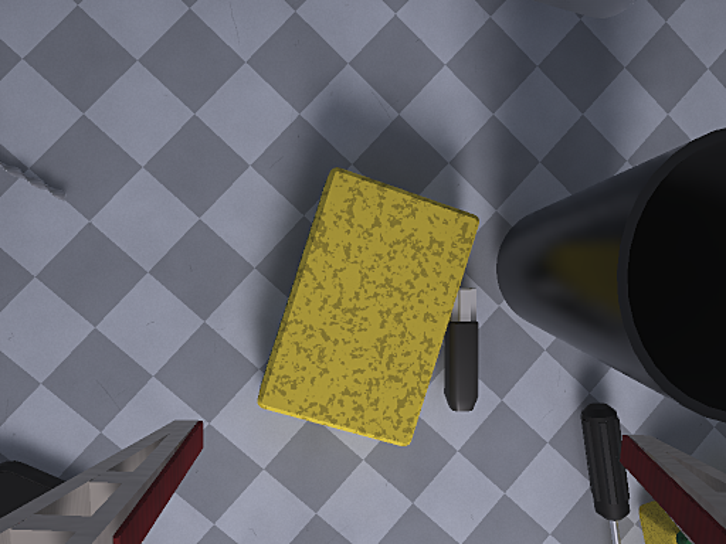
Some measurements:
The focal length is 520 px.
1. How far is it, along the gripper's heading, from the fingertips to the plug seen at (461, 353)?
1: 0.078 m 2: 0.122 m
2: 0.122 m
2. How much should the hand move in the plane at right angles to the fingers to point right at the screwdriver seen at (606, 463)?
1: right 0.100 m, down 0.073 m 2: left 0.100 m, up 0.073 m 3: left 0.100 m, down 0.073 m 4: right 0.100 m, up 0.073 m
1: right 0.100 m, down 0.073 m
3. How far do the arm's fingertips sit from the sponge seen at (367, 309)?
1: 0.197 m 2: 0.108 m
2: 0.108 m
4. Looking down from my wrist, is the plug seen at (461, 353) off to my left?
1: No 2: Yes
1: No
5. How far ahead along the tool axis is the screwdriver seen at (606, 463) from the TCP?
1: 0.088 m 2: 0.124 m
2: 0.124 m
